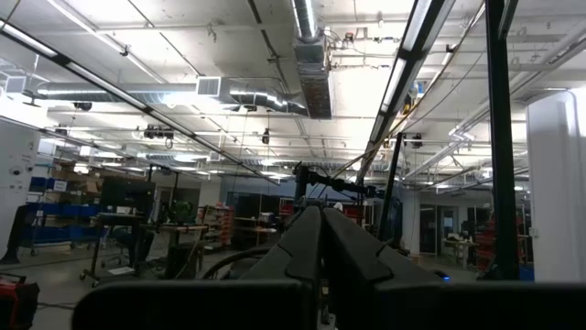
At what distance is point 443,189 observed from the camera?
4962 millimetres

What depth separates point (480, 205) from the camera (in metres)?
4.870

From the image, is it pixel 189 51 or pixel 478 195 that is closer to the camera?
pixel 189 51

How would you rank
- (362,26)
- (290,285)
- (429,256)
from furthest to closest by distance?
1. (429,256)
2. (362,26)
3. (290,285)

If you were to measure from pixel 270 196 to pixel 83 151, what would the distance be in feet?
11.593

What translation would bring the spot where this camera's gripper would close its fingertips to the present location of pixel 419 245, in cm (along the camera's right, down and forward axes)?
(198.7, 122.4, 464.8)

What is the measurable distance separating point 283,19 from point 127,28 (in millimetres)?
1588

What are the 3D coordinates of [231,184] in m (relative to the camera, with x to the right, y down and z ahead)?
(-1.227, 0.317, 5.638)

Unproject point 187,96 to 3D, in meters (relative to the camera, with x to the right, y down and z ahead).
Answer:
(-1.283, -0.841, 3.494)

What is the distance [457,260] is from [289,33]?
4.206 m

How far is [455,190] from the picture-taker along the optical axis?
4.944m

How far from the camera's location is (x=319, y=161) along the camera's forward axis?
221.11 inches

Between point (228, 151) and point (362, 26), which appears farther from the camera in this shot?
point (228, 151)

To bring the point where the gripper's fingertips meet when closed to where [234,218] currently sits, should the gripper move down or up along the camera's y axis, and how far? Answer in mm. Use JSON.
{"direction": "down", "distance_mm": 905}

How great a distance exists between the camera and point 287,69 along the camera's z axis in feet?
11.153

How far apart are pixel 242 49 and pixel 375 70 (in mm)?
1469

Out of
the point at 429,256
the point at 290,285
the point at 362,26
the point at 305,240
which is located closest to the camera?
the point at 290,285

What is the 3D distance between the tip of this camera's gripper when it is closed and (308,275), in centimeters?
5.0

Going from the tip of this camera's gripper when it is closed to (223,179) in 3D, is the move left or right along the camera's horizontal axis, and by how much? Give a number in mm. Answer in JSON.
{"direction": "left", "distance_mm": 1387}

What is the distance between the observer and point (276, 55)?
3197 millimetres

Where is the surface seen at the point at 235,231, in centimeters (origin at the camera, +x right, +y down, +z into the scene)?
(-108.9, 114.9, 537.7)

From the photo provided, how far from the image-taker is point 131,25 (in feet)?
9.476

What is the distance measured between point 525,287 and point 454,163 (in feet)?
18.204

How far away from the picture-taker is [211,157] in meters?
5.577

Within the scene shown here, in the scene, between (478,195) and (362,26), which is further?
(478,195)

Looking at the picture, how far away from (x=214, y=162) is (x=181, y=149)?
658mm

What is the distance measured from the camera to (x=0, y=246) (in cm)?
448.9
